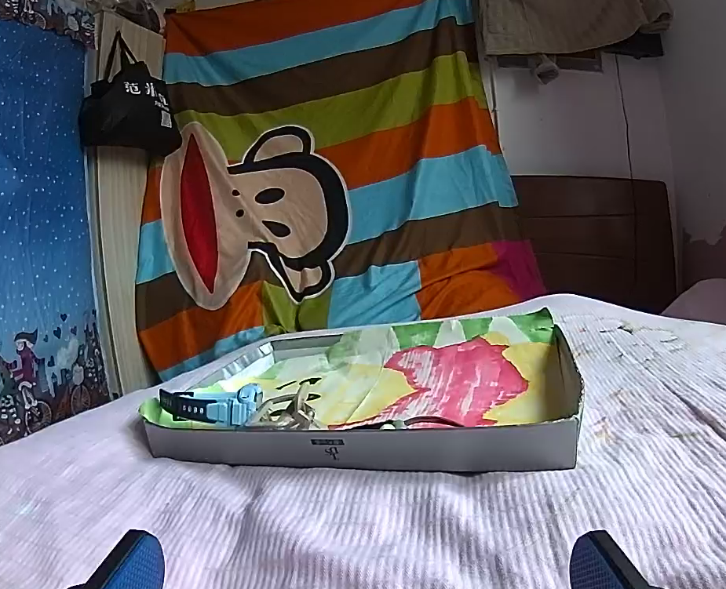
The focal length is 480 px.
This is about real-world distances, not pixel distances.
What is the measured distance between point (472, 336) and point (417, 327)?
6.4 cm

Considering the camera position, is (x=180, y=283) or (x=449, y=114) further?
(x=449, y=114)

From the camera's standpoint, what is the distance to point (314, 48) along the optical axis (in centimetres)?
174.7

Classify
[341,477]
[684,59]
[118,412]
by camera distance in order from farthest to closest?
[684,59], [118,412], [341,477]

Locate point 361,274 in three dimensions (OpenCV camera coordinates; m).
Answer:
(-0.005, -0.066, 1.541)

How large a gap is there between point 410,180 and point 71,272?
3.640ft

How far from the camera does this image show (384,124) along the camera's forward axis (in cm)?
171.4

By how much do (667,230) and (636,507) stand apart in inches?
68.81

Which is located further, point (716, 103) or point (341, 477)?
point (716, 103)

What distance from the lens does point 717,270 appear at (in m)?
1.306

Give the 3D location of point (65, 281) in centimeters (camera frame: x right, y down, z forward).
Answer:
(-79.5, -7.4, 112.9)

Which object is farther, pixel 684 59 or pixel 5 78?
pixel 684 59

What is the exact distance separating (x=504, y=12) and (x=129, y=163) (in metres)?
1.478

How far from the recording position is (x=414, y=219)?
158.9 cm

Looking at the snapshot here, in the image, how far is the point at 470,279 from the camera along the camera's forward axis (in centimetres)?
143.1

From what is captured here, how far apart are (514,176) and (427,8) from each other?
0.800 m

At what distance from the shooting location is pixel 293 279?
5.145ft

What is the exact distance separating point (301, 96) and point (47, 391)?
1.356 meters

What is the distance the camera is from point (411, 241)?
156.5 centimetres

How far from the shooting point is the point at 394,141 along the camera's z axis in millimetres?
1693

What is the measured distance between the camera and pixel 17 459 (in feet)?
0.994

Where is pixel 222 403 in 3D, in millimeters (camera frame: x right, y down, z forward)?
(-112, 84, 366)

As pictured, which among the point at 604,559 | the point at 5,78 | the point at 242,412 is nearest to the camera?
the point at 604,559
